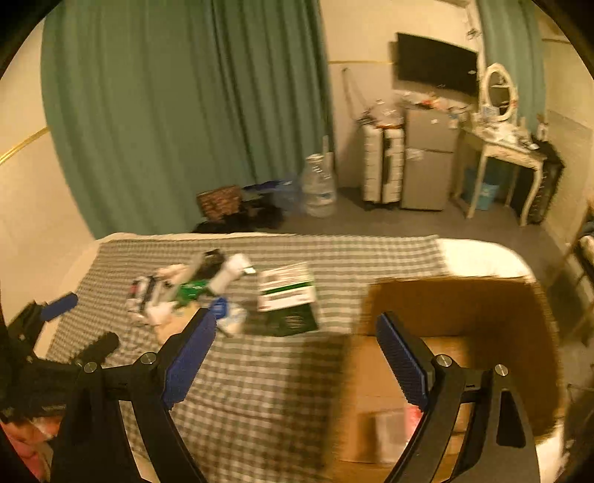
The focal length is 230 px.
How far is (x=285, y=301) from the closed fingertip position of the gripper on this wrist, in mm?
196

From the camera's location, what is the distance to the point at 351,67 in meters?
1.38

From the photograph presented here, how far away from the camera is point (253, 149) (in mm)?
2032

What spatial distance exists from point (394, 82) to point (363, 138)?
62.3cm

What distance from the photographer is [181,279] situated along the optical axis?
47.3 cm

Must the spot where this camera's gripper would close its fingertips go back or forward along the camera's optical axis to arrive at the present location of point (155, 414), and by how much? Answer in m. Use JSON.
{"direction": "back", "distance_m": 0.083}

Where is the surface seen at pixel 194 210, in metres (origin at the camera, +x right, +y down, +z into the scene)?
(-0.763, -0.282, 1.573)

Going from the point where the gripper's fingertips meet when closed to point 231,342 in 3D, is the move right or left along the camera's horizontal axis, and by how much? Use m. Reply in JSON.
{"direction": "left", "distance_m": 0.118}

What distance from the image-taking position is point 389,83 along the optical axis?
1.39 m

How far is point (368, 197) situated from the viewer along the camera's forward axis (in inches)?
66.02

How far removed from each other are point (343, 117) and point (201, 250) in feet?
5.56

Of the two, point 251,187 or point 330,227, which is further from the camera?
point 251,187

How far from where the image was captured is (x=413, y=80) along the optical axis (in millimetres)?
1281

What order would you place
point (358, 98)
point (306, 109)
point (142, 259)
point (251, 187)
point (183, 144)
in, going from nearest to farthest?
1. point (142, 259)
2. point (183, 144)
3. point (358, 98)
4. point (306, 109)
5. point (251, 187)

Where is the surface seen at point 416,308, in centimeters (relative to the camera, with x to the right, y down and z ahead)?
(16.1, 8.2, 27.3)

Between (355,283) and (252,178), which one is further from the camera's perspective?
(252,178)

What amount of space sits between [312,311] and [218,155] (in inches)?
73.38

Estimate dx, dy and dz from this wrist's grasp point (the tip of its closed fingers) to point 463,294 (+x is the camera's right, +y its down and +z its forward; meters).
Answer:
(0.220, 0.024, 0.112)

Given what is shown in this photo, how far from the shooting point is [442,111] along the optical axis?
1159 mm

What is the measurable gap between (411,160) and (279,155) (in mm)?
1208

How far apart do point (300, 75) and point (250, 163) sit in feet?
3.25

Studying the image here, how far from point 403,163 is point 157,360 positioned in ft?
5.70

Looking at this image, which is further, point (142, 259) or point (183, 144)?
point (183, 144)

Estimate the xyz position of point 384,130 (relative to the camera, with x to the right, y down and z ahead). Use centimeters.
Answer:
(59.5, -79.4, 132.7)

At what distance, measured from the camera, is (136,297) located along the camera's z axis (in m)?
0.42

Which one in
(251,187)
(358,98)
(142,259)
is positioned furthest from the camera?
(251,187)

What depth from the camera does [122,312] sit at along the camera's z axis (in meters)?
0.44
